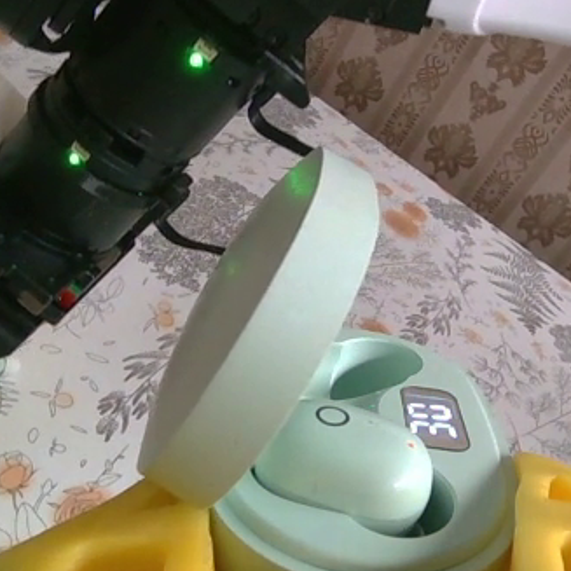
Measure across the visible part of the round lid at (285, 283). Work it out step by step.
Physical size ≈ 4.2 cm
Endpoints: (168, 489), (354, 165)
Apparent size = sqrt((354 - 168)^2 + (489 - 165)^2) = 374 px
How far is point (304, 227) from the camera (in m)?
0.070
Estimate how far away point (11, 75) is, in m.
0.539
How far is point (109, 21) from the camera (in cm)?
21.8
